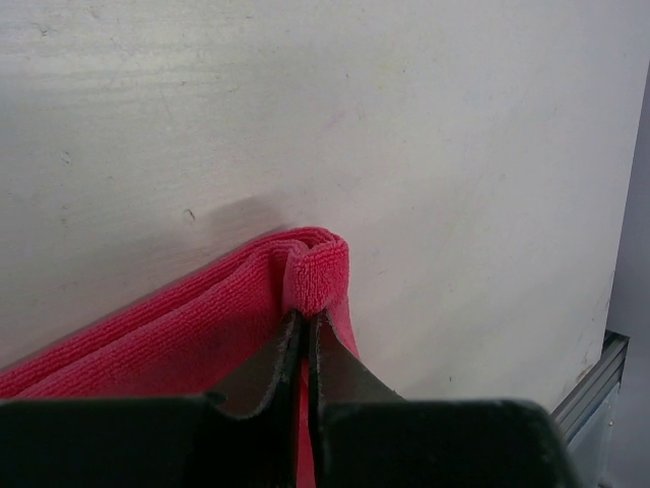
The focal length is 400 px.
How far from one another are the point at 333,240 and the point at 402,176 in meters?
0.079

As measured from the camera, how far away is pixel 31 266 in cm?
11.8

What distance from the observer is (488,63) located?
226 millimetres

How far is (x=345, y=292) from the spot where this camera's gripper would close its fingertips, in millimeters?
15

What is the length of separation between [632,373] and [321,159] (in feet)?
2.007

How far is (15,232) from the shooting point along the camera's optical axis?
0.373 feet

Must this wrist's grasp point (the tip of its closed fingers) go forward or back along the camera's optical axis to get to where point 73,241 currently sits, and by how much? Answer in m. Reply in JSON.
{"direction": "back", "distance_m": 0.025}

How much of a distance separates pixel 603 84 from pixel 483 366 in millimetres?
252

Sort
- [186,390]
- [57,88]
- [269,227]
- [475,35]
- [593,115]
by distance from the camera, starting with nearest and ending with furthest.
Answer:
[57,88] → [186,390] → [269,227] → [475,35] → [593,115]

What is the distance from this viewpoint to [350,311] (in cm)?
20.6

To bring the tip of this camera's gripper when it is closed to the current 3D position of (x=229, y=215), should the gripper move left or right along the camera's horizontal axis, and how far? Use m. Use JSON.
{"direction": "left", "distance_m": 0.031}

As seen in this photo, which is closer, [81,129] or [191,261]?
[81,129]

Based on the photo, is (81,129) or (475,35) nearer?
(81,129)

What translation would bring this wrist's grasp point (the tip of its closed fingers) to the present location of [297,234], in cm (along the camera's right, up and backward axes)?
(-0.6, 3.0, -1.0)

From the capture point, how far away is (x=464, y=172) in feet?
0.778

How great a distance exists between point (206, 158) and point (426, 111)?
119 millimetres

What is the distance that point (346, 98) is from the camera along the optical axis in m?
0.173

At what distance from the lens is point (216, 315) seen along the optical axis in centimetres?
13.8

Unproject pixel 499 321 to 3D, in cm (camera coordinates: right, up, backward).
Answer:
(13.2, -5.8, -31.0)

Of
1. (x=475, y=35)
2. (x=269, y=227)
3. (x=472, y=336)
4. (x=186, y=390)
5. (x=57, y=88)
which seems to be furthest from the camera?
(x=472, y=336)

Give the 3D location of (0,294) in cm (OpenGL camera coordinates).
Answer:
(-9.7, -1.4, -11.5)

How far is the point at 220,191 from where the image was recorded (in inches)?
5.84

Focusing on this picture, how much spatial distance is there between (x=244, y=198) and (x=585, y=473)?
676 millimetres

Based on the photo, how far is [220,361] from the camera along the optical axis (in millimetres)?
142

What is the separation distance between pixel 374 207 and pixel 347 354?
11.2cm

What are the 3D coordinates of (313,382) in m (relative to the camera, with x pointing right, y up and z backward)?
(-0.004, -0.029, -0.084)

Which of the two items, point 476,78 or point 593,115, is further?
point 593,115
